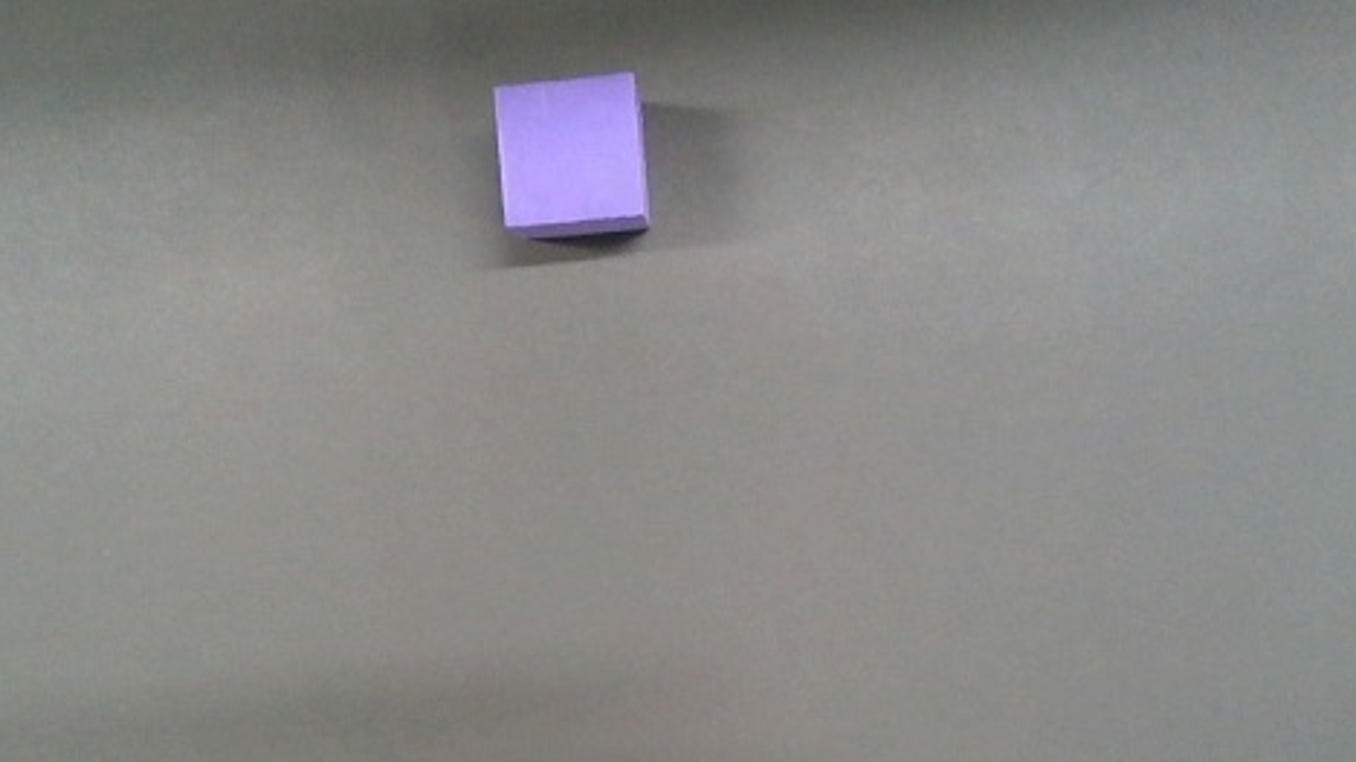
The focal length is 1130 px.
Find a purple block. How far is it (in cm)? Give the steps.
Pixel: (572, 137)
Edge pixels: (564, 81), (580, 237)
Size in pixels = √((580 - 564)² + (237 - 81)²) = 157 px
True size ≈ 6.7 cm
Depth = focal length · true size / size in pixels = 1130 · 6.7 / 157 = 48.2 cm
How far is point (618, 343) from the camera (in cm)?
55.3
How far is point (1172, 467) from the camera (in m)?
0.539
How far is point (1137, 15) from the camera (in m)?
0.511
